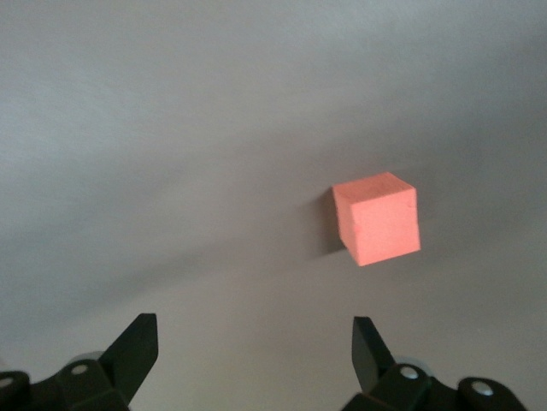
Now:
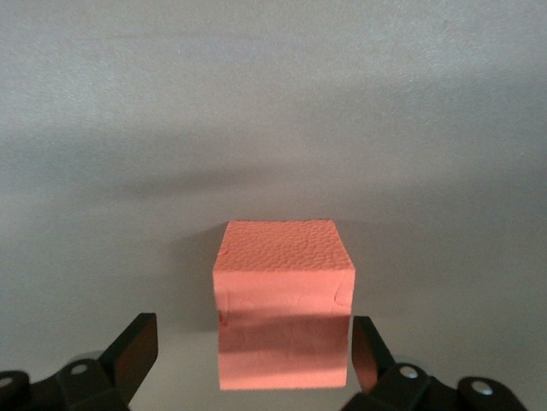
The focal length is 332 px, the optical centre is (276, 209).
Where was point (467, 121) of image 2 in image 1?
[447, 101]
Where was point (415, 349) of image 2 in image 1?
[445, 235]
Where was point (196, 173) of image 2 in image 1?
[311, 163]
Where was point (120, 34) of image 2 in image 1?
[264, 101]
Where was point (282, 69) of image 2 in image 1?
[348, 99]
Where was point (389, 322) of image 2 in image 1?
[428, 222]
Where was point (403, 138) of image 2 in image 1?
[416, 118]
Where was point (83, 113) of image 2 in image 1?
[248, 146]
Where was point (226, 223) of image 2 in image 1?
[330, 187]
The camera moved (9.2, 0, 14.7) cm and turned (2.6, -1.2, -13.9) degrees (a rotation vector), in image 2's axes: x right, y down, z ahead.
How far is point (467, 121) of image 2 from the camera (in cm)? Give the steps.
In image 1: (447, 101)
Lens distortion: small
With the camera's turn undone = (447, 101) rotated by (-2.6, 1.2, 13.9) degrees = (473, 161)
Disparity in y = 161 - 121 = 40 px
Pixels from centre = 161 - 209 = -48 px
Depth = (focal length · move down - pixels from centre · move ahead) / disparity = (332 · 0 - (-48) · 14.7) / 40 = (0 - (-705.6)) / 40 = 705.6 / 40 = 17.6 cm
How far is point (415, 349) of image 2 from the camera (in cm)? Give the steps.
In image 1: (445, 235)
Lens distortion: small
With the camera's turn undone = (445, 235) rotated by (-2.6, 1.2, 13.9) degrees = (442, 292)
Disparity in y = 292 - 349 = -57 px
Pixels from centre = 292 - 209 = 83 px
Depth = (focal length · move down - pixels from centre · move ahead) / disparity = (332 · 0 - 83 · 14.7) / (-57) = (0 - 1220.1) / (-57) = -1220.1 / (-57) = 21.4 cm
